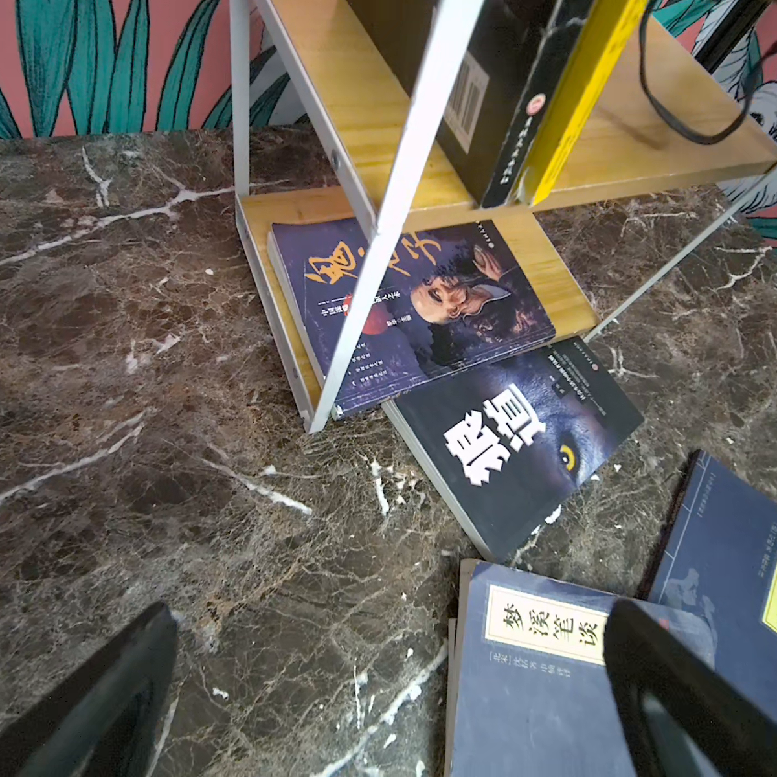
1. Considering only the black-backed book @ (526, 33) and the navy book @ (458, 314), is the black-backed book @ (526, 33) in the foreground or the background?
the foreground
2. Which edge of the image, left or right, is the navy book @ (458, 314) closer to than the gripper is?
right
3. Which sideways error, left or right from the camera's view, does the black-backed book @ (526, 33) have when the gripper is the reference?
right
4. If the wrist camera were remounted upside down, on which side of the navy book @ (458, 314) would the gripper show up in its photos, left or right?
right
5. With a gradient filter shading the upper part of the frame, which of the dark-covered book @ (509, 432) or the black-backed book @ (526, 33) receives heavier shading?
the black-backed book
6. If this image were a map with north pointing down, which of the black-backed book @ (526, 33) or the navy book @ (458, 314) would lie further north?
the navy book
